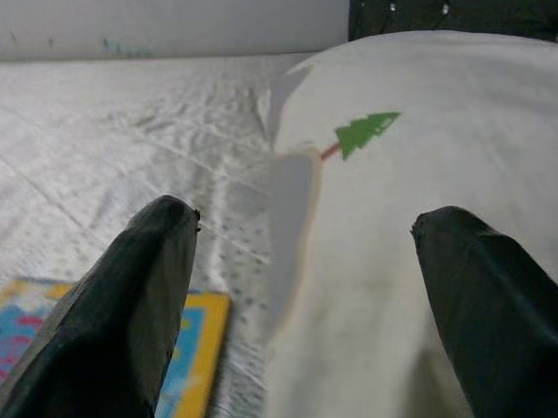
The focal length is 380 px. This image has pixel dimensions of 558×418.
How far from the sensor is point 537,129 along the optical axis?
21.0 cm

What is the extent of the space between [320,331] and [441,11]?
26.82 inches

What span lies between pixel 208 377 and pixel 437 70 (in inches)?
11.10

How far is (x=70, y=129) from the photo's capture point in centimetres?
71.3

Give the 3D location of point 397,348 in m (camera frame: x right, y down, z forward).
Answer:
(0.055, 0.064, 0.177)

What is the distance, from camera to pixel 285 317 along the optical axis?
223mm

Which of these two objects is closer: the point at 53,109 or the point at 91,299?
the point at 91,299

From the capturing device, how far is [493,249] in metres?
0.074

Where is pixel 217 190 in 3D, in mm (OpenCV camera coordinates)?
(-80, -25, 506)

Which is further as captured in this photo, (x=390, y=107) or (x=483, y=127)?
(x=390, y=107)

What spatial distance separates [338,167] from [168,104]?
0.681 metres

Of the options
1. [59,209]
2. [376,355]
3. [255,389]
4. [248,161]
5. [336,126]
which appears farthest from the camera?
[248,161]

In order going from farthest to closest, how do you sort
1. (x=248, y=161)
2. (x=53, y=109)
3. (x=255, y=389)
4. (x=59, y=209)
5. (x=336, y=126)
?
(x=53, y=109), (x=248, y=161), (x=59, y=209), (x=336, y=126), (x=255, y=389)

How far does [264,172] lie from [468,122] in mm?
351

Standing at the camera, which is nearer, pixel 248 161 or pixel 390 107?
pixel 390 107

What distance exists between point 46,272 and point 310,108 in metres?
0.293

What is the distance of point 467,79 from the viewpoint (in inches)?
10.55

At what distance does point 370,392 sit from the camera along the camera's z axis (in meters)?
0.178

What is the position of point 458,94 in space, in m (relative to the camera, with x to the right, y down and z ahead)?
(0.120, -0.077, 0.255)

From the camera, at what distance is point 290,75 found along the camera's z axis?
510 millimetres

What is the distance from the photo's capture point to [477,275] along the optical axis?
0.243 feet

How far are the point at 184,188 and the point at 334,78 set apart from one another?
0.250m

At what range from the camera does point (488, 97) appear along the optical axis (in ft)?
0.797
